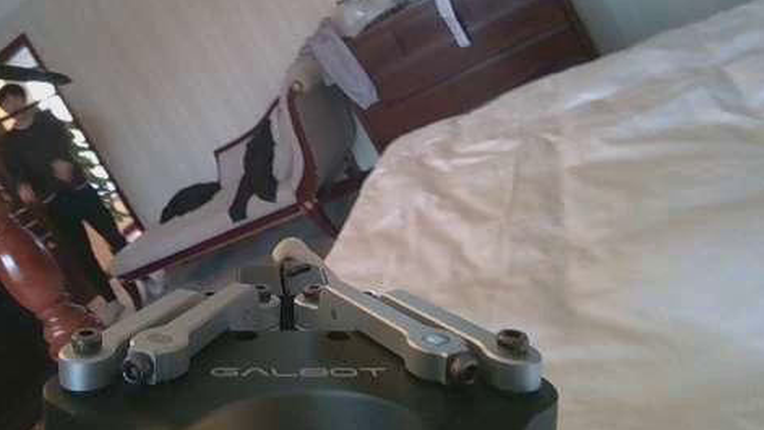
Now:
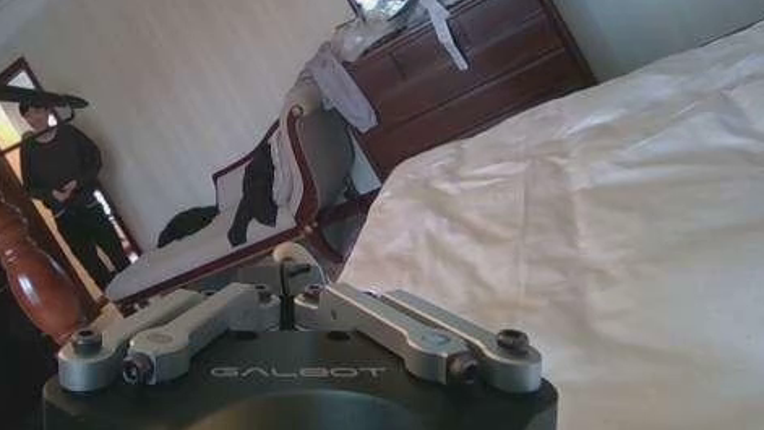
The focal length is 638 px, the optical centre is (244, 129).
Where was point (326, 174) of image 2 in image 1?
[327, 150]
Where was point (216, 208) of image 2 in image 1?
[218, 184]
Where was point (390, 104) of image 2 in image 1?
[390, 80]
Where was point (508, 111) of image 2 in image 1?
[510, 86]
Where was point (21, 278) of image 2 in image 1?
[4, 256]
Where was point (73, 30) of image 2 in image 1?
[74, 5]
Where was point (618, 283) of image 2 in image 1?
[600, 262]
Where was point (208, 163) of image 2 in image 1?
[210, 138]
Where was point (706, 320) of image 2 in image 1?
[683, 300]
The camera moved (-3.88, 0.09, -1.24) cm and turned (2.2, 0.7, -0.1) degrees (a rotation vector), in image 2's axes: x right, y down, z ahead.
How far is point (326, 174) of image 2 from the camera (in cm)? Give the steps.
Same point in image 1: (327, 150)
Lens distortion: small
Corrected for the turn = (327, 150) rotated by (-2.2, -0.7, 0.1) degrees = (319, 175)
Parallax in x = 319 - 326 = -7 px, too small to triangulate
Depth ≈ 346.8 cm
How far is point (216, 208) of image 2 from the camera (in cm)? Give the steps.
Same point in image 1: (218, 184)
Lens distortion: small
Corrected for the turn = (218, 184) rotated by (-2.2, -0.7, 0.1) degrees = (210, 209)
Parallax in x = 210 - 216 = -6 px, too small to triangulate
Depth ≈ 447.4 cm
